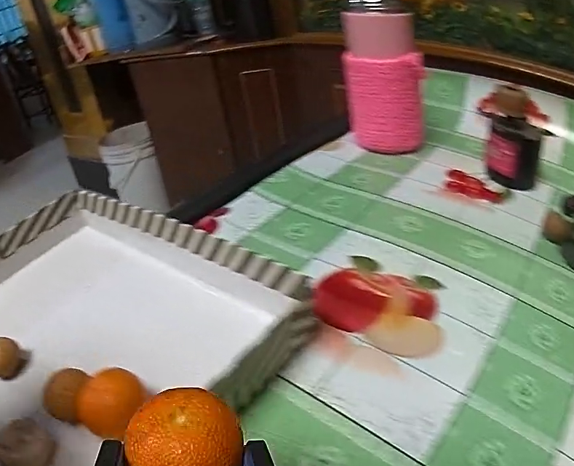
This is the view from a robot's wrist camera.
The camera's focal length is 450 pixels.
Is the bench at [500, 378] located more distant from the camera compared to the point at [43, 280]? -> no
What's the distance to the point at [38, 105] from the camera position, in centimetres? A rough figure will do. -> about 378 centimetres
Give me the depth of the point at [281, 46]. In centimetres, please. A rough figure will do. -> about 137 centimetres
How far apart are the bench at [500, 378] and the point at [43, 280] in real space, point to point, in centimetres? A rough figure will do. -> about 31 centimetres
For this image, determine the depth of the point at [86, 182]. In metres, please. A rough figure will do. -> about 2.29 metres
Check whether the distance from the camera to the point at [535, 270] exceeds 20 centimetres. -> yes
